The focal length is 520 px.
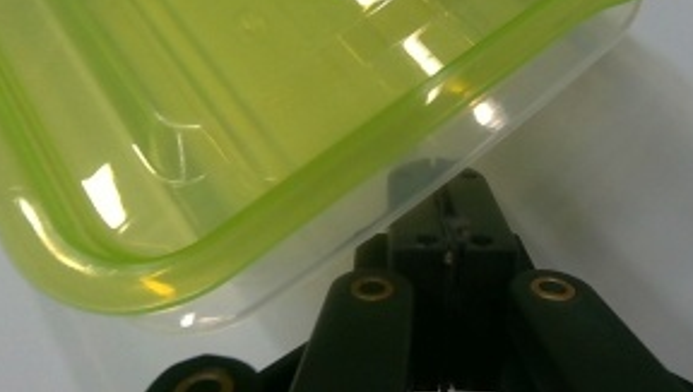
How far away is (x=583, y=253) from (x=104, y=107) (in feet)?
0.375

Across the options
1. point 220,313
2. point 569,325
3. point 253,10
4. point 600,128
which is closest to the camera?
point 569,325

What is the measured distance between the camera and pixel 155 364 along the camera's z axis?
0.108 metres

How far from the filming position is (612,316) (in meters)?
0.063

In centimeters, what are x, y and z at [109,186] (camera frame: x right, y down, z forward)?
(-4.9, -0.2, 11.2)

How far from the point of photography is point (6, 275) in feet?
0.416

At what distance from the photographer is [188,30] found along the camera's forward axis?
0.481 ft

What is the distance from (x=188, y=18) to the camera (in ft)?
0.486

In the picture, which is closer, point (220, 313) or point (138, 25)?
point (220, 313)

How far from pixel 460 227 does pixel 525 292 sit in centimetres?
1.6

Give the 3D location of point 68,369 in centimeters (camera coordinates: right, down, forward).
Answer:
(-5.9, 3.7, 11.7)

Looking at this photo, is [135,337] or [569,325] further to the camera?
[135,337]

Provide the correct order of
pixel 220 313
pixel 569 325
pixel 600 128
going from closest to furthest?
pixel 569 325 → pixel 220 313 → pixel 600 128

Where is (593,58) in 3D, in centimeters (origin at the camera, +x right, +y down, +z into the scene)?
(6.0, -3.3, 12.2)

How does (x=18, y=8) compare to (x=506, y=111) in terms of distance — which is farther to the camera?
(x=18, y=8)

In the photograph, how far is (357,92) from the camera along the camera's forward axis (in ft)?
0.432

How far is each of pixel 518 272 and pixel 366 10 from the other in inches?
3.65

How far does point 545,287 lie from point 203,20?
119mm

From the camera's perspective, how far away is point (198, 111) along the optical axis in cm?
12.4

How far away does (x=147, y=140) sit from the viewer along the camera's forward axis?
11.8 cm

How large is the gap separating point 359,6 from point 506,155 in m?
0.059

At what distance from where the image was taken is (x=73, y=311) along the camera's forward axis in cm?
11.9

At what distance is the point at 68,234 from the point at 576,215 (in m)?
0.106
